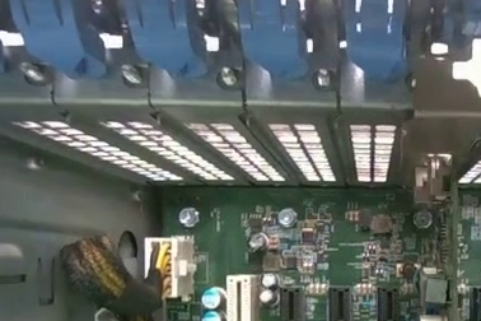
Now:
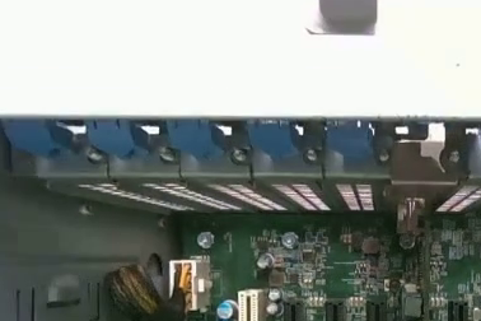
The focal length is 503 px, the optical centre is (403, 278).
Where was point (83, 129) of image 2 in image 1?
[18, 38]
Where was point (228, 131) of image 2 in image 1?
[214, 45]
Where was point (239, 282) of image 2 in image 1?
[228, 266]
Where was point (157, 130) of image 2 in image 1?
[119, 42]
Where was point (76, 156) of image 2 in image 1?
[8, 74]
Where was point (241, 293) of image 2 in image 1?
[230, 278]
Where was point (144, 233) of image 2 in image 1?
[114, 205]
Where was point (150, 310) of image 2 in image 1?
[117, 290]
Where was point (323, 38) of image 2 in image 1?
out of view
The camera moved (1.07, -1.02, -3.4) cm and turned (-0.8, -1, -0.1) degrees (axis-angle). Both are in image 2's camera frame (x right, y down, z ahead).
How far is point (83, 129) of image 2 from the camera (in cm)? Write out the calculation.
In image 1: (18, 38)
Lens distortion: too large to triangulate
Estimated depth ≈ 13.7 cm
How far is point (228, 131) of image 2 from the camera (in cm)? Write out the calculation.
In image 1: (214, 45)
Lens distortion: small
Corrected for the turn = (214, 45) rotated by (0.8, 1, 0.1) degrees = (223, 38)
Disparity in y = 38 − 131 = -93 px
Pixels from centre = 38 − 278 = -240 px
Depth = (focal length × move down − pixels from centre × move ahead) ÷ disparity = (503 × (-1.02) − (-240) × (-3.4)) ÷ (-93) = (-513.06 − 816) ÷ (-93) = -1329.06 ÷ (-93) = 14.3 cm
